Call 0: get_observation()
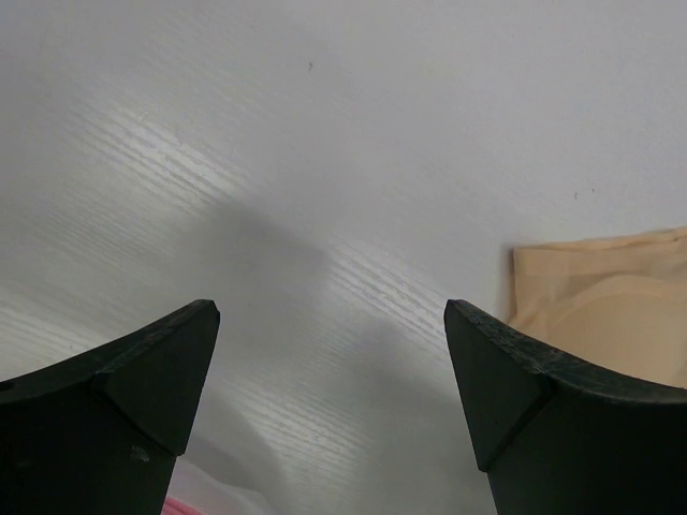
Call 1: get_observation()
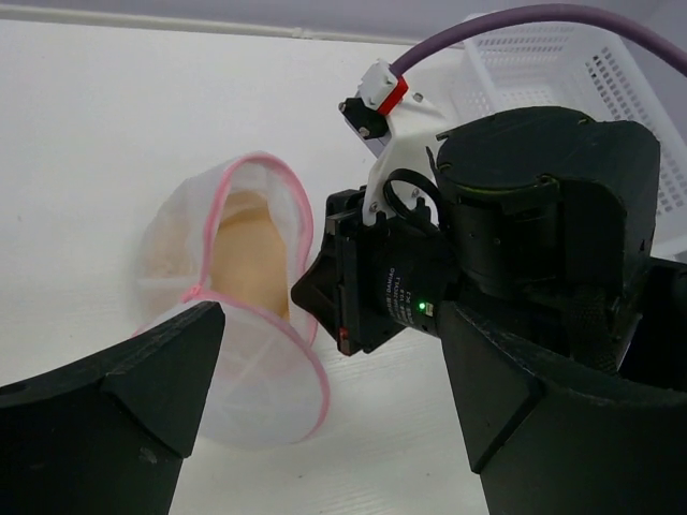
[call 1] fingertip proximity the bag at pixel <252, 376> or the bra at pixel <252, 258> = bag
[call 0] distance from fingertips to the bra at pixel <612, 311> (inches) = 9.0
